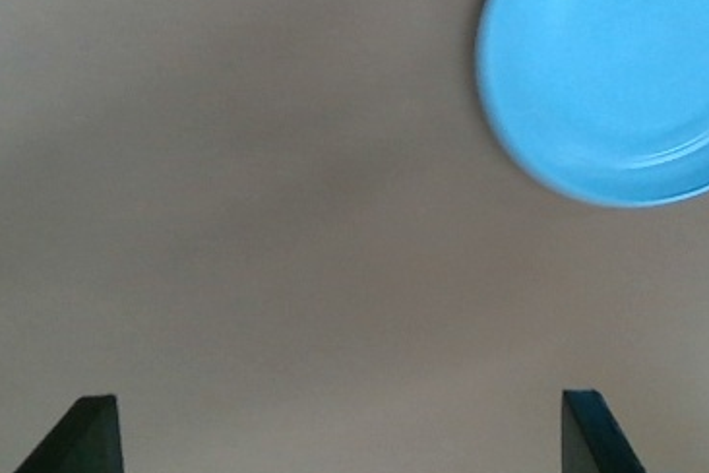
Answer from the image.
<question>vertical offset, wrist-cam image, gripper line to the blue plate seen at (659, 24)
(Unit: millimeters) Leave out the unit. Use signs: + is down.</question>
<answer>-91</answer>
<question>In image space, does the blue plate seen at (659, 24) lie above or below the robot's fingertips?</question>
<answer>above</answer>
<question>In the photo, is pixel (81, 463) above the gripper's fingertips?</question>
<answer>no</answer>
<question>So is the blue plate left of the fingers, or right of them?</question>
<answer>right</answer>
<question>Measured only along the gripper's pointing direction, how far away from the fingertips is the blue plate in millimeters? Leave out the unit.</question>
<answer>284</answer>
